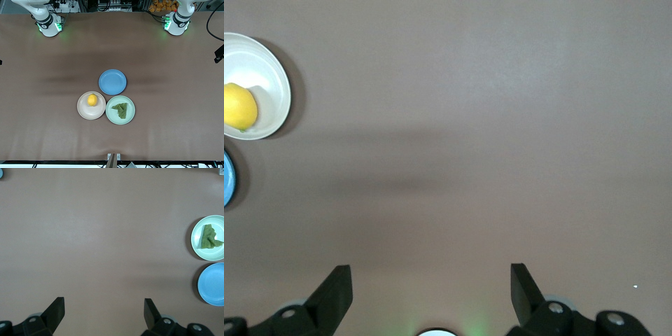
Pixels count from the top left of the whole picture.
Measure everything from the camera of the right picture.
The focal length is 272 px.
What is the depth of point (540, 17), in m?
0.500
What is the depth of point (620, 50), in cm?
51.1
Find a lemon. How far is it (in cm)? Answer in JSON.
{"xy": [238, 105], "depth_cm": 50.0}
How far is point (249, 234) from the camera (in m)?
0.633
